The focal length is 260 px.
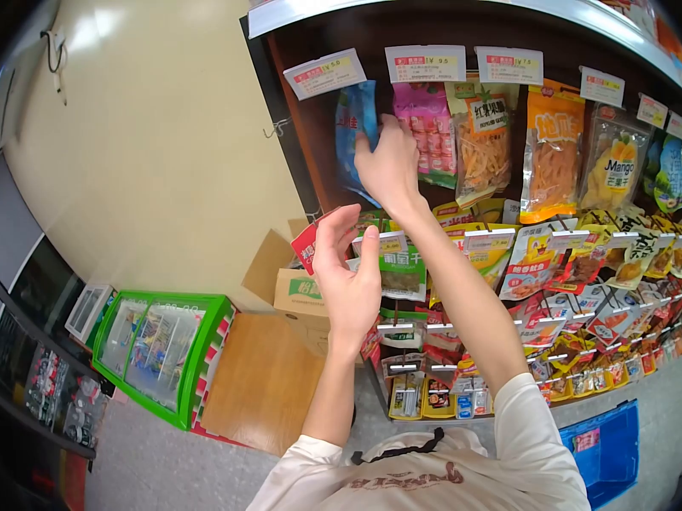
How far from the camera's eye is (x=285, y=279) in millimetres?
699

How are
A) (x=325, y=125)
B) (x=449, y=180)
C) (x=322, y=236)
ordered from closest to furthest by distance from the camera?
(x=322, y=236) < (x=449, y=180) < (x=325, y=125)

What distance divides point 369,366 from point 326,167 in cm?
57.0

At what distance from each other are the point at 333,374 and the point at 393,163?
0.858 ft

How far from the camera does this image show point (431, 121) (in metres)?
0.320

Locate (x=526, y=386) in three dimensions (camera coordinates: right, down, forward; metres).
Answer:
(0.217, 0.152, 0.219)

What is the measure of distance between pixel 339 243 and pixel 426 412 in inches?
47.17

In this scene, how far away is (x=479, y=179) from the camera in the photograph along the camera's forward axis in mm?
353

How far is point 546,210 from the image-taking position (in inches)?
13.35

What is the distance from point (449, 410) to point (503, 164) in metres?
1.216

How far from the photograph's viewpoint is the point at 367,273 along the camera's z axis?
26.5cm

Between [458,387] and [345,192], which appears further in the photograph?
[458,387]

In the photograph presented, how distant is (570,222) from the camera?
0.352 m

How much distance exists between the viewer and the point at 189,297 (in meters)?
1.225

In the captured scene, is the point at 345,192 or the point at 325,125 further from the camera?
the point at 345,192

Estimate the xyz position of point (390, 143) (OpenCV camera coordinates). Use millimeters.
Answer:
(60, -138, 294)

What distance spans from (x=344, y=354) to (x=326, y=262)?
0.345 feet

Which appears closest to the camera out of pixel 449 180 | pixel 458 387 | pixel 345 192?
pixel 449 180

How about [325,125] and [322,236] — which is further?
[325,125]

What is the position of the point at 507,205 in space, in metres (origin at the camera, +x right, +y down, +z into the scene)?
(0.331, -0.104, 0.438)

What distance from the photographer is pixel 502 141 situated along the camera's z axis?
32.1cm

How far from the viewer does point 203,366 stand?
942 millimetres

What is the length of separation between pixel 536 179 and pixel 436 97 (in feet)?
0.664
